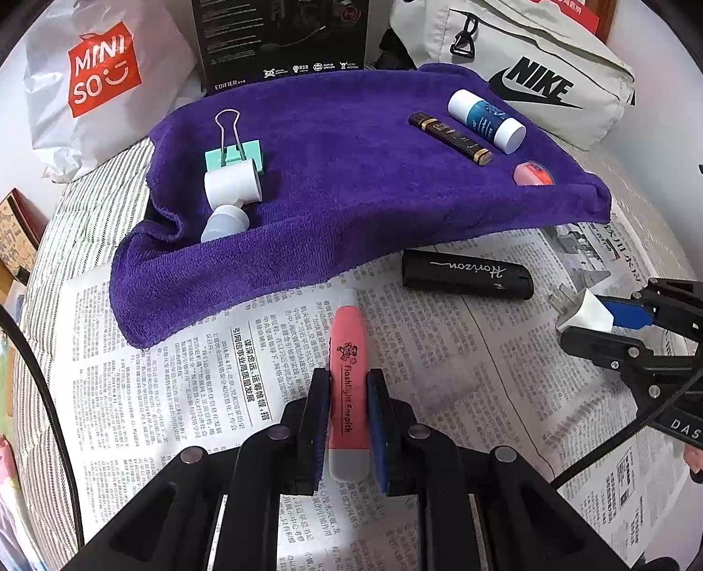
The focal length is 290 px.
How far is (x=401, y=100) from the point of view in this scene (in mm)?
255

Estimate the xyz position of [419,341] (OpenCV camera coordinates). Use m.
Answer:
(0.034, 0.027, 0.136)

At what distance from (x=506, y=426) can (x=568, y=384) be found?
0.171 feet

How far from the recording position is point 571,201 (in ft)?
0.536

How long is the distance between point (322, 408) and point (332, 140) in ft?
0.655

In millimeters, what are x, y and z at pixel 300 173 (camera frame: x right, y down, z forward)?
(-35, -79, 187)

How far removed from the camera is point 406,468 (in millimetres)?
66

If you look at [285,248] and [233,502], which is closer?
[233,502]

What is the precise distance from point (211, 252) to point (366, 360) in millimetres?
83

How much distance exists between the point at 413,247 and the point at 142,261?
142 millimetres

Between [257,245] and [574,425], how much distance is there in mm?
189

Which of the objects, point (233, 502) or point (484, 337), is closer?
point (233, 502)

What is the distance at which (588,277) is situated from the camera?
0.163 metres

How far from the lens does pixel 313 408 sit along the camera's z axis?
0.089 metres

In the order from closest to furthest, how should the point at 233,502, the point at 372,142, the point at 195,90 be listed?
1. the point at 233,502
2. the point at 372,142
3. the point at 195,90

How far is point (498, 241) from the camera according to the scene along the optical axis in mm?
171

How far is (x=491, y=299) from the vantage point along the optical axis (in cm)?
14.9

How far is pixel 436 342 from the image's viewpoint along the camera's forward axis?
0.444 ft

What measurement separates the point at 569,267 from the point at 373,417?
18.4 centimetres

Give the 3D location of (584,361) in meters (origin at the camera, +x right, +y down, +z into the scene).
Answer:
(0.146, 0.044, 0.128)

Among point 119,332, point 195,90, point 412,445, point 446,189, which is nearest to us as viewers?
point 412,445

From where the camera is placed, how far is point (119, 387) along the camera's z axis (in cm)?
11.1

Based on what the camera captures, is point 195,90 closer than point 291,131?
No
